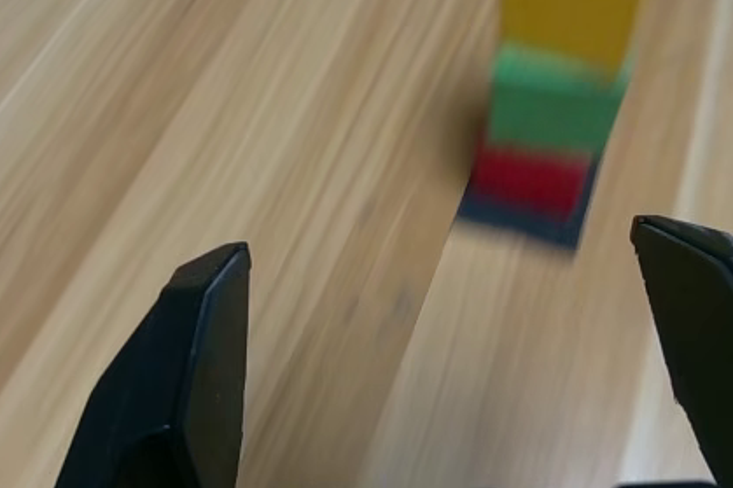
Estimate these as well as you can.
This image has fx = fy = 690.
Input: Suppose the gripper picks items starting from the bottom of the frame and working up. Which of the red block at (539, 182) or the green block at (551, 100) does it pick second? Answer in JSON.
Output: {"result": "the green block"}
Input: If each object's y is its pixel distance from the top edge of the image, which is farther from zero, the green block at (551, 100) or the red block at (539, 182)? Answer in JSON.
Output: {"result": "the red block"}
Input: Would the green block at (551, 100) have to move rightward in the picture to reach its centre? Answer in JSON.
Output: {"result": "no"}
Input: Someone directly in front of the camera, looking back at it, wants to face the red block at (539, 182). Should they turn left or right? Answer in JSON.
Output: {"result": "left"}
